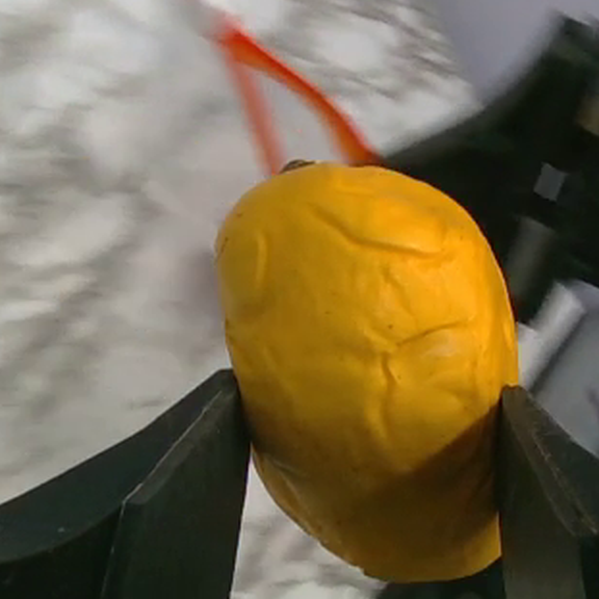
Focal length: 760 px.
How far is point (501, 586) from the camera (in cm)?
57.5
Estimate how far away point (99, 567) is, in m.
0.071
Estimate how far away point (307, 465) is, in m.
0.130
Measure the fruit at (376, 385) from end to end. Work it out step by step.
Actual size ≈ 7.6 cm
Edges: (349, 169), (402, 580)
Size in the image = √((402 - 349)² + (580 - 169)²) = 414 px
